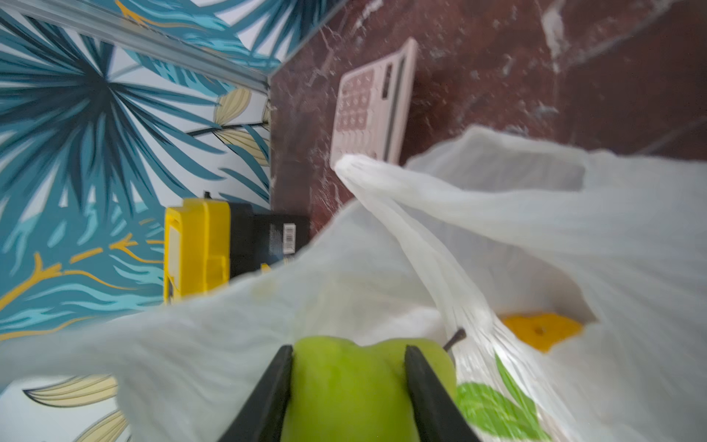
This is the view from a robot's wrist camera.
**In a straight line, how far is the pale pink calculator from the fingertips?
A) 0.26 m B) 1.54 m C) 0.47 m D) 0.85 m**
A)

**Give me the depth of the green pear.
A) 0.07 m B) 0.11 m C) 0.16 m**
A)

